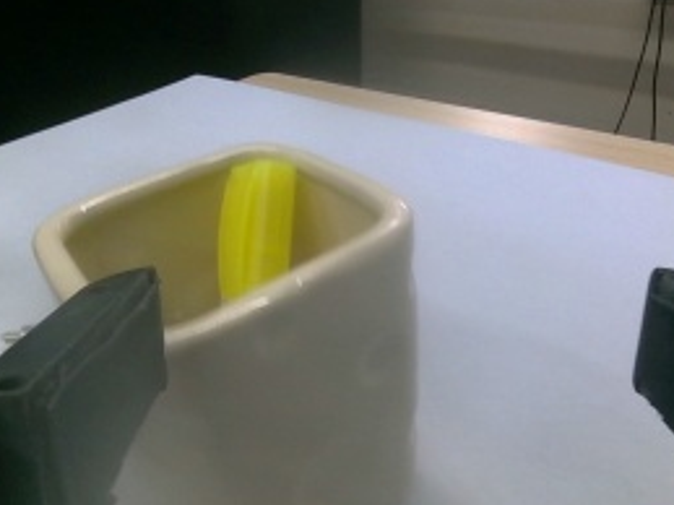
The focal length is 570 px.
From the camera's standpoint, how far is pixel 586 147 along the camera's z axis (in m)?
0.46

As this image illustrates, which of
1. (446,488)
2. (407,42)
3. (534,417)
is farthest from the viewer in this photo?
(407,42)

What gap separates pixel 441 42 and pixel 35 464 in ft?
5.49

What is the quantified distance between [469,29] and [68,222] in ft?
5.08

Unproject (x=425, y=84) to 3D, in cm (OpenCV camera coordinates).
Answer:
(26.4, -49.8, 167.7)

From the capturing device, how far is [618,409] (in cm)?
21.5

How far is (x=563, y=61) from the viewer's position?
4.587 ft

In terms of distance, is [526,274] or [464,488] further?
[526,274]

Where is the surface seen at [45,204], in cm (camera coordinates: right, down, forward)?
(-20.7, -3.4, 40.6)

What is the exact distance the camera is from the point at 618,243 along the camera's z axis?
0.30 m

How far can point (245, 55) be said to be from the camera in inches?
43.38

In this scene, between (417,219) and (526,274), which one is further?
(417,219)

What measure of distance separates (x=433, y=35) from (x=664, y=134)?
2.168 feet

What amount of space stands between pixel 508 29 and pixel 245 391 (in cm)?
153.2

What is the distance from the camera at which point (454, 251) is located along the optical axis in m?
0.31

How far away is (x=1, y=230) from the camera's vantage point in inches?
14.94

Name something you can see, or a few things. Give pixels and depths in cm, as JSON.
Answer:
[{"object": "cup", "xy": [279, 376], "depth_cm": 12.2}]

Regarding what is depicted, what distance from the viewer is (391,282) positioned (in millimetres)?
134
